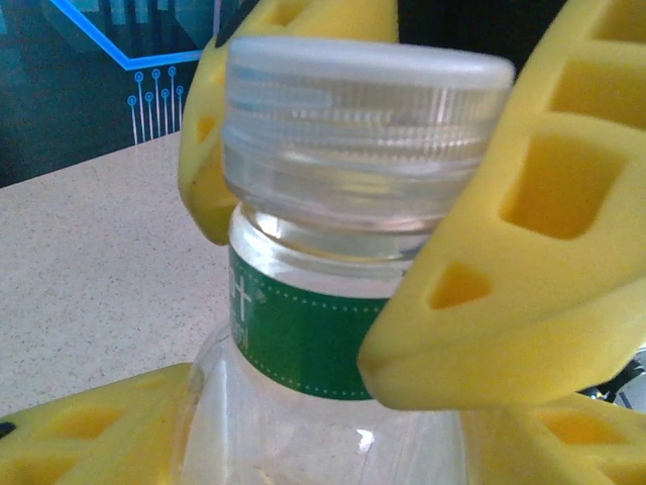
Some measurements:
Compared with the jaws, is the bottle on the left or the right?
left
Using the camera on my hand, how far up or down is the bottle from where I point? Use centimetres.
up: 1.4 centimetres
